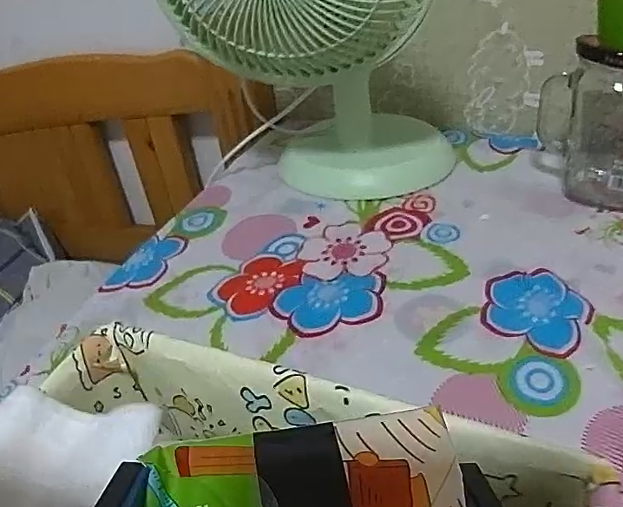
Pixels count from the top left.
Which of these two is further from the camera: the spot at <299, 326>, the spot at <278, 411>? the spot at <299, 326>
Range to the spot at <434, 260>? 38.1 cm
In terms of distance to the camera, which is greater: the spot at <485, 363> or the spot at <348, 497>? the spot at <485, 363>
Calculate the distance from the spot at <485, 363> to the spot at <278, 411>. 16.3 cm
Could you estimate how far the spot at <490, 3> is from the camera? 49.2 cm
Tell me how far into the scene the spot at <113, 302> sits, measured from the camera. 38.8 cm
